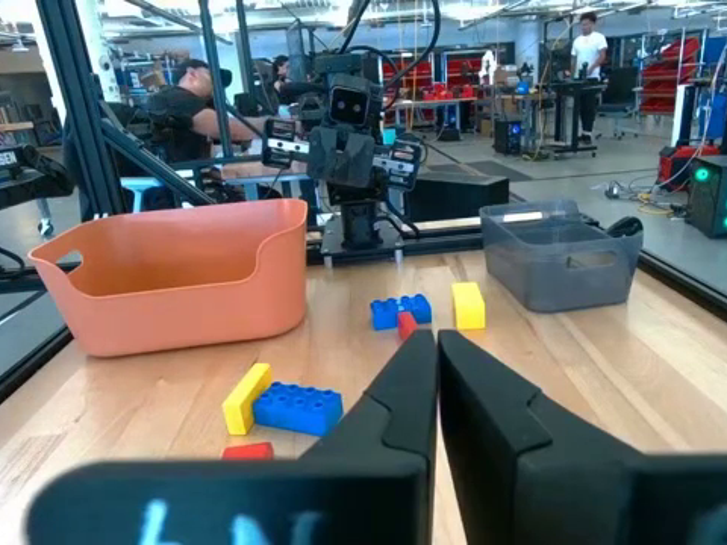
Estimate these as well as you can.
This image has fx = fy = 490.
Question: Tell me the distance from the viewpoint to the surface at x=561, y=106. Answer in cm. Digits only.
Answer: 511.1

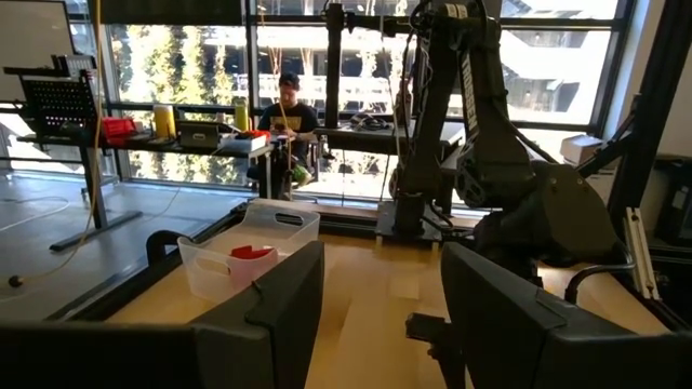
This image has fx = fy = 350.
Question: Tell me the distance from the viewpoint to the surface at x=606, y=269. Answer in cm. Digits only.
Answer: 30.9

